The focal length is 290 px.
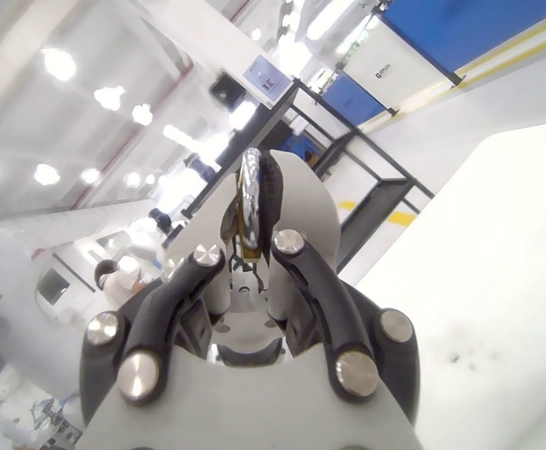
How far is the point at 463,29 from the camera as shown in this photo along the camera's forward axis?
2.053 metres

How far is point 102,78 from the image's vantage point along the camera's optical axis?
383.7cm

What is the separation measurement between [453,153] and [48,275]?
6494 mm

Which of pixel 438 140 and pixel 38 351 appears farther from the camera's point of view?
pixel 438 140

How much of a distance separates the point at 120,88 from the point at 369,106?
12.742ft

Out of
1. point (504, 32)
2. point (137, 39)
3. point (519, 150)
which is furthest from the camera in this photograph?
point (137, 39)

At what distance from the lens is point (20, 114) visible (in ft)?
10.663

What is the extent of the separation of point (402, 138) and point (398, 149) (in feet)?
0.555

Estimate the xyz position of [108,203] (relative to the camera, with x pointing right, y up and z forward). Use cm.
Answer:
(-362.0, 46.4, 614.9)

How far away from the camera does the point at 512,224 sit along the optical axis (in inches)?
16.18

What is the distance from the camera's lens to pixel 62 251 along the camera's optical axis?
17.914 ft

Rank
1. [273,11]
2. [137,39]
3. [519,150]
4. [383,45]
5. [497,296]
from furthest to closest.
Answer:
1. [273,11]
2. [137,39]
3. [383,45]
4. [519,150]
5. [497,296]

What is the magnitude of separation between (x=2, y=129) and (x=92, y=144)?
162.3 cm

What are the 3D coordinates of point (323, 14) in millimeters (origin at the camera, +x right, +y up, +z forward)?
(967, 3938, 4835)

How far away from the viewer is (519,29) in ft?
5.887

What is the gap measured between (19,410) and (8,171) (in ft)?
10.795

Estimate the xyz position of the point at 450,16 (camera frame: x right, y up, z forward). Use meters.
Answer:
(1.417, 1.622, 2.016)

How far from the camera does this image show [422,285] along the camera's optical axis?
495mm

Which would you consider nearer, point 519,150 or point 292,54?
point 519,150

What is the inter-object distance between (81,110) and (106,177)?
1826 mm

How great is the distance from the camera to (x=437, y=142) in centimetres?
226.8

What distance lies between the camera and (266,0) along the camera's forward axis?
4.594 metres

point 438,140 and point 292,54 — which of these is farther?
point 292,54
